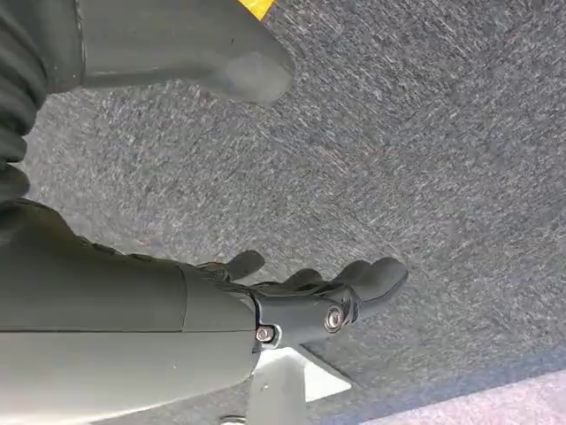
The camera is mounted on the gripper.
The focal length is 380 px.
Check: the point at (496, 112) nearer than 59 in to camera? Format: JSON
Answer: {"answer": true}
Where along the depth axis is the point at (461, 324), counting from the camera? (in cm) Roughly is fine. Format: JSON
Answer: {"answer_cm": 95}
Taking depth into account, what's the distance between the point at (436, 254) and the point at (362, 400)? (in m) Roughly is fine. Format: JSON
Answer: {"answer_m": 0.71}
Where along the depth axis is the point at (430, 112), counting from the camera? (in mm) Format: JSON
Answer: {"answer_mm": 656}
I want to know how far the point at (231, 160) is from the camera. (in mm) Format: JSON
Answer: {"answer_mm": 823}
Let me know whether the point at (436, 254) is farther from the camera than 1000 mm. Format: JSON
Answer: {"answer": false}
